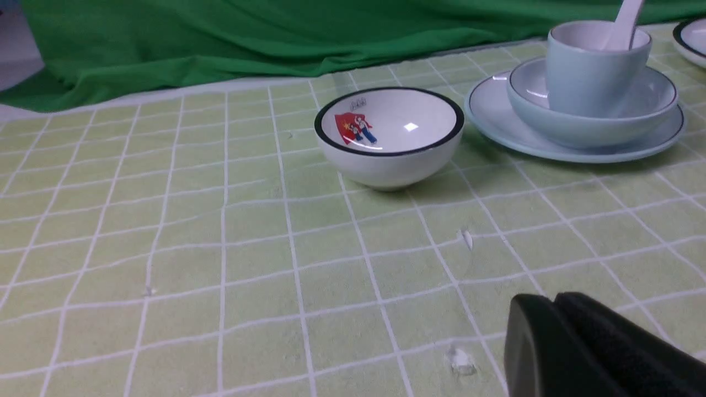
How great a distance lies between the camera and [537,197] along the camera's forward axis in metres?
0.375

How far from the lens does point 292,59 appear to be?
59.9 cm

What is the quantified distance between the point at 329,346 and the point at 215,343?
0.218ft

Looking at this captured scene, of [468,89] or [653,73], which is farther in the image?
[468,89]

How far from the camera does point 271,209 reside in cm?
38.8

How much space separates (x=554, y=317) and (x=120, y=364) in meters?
0.257

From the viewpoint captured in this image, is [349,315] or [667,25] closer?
[349,315]

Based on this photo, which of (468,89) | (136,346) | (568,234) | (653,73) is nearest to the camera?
(136,346)

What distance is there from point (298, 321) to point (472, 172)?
0.196 m

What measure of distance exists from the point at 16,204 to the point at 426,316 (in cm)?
35.2

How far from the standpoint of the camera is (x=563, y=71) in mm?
379

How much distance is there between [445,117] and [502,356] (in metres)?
0.196

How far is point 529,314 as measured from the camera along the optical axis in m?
0.104

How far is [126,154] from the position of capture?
473 mm

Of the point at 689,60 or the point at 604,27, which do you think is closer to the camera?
the point at 604,27

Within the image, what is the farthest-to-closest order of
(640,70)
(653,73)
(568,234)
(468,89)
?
(468,89), (653,73), (640,70), (568,234)

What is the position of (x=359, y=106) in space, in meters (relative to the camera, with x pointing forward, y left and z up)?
(0.428, -0.004, 0.085)

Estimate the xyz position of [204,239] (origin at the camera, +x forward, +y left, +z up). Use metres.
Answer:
(0.364, 0.109, -0.025)

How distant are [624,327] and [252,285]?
260 millimetres

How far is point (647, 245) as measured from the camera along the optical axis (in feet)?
1.068

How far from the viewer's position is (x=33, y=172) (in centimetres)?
45.7

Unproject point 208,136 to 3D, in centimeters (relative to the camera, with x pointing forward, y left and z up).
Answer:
(49.0, 14.3, 6.7)

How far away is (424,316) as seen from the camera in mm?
293
